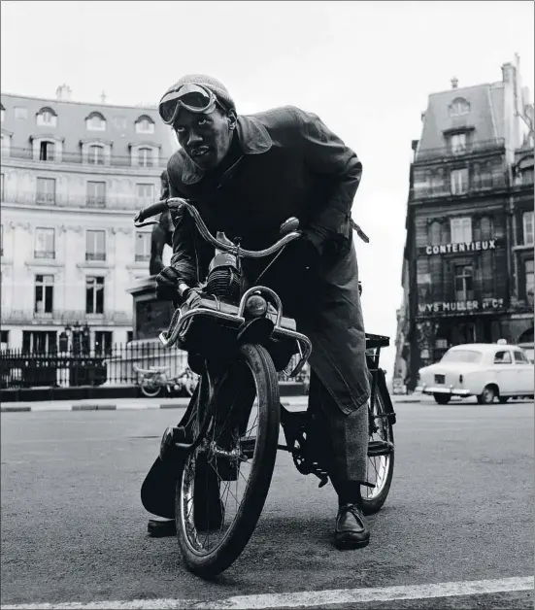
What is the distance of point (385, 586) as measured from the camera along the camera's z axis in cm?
238

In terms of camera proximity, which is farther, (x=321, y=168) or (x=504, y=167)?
(x=504, y=167)

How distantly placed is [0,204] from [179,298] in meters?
51.7

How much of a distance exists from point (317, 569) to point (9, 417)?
544 inches

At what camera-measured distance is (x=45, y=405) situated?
1902cm

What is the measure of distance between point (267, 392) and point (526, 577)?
952 millimetres

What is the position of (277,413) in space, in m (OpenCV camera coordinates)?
(0.03, 0.32, 2.43)

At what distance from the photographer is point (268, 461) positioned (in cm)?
237

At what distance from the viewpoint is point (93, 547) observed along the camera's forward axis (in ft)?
10.6

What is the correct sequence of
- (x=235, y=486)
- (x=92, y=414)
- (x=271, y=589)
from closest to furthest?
(x=271, y=589)
(x=235, y=486)
(x=92, y=414)

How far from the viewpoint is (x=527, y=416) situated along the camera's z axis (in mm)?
12391

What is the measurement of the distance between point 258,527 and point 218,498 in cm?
50

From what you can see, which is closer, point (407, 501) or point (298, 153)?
point (298, 153)

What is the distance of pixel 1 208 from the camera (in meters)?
51.6

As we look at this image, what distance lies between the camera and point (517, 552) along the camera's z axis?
2.80 meters

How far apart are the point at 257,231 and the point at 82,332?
2281 centimetres

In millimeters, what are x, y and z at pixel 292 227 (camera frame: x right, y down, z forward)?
(83, -255, 2691)

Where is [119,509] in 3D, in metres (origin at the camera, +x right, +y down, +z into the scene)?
(-0.77, 1.06, 4.25)

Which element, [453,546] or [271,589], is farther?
[453,546]

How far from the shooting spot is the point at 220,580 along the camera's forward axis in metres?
2.50

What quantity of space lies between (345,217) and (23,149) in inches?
2198

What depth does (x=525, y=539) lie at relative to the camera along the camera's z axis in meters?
3.01

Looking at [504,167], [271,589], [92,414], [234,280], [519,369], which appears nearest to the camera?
[271,589]
